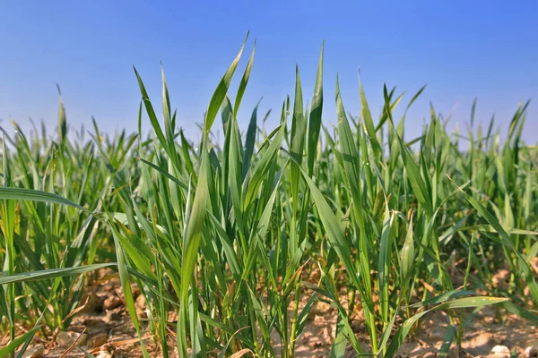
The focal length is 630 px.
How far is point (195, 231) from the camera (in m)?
0.452
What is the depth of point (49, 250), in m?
0.653
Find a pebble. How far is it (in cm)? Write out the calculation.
Location: (71, 338)
Edges: (56, 338), (87, 338)
Size in the image = 87 - 56 = 31 px
Real size ≈ 3.2 cm
Distance from the camera = focal length · real size / size in the image = 630 · 3.2 / 31 = 65.0 cm
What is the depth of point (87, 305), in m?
0.744
